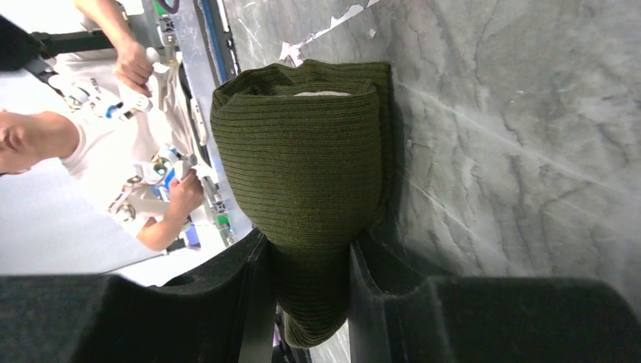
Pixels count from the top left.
pixel (487, 184) to pixel (339, 240) straight line (inches) = 2
camera range to pixel (387, 258) (inches) = 4
pixel (277, 215) vs pixel (228, 227) nearer = pixel (277, 215)
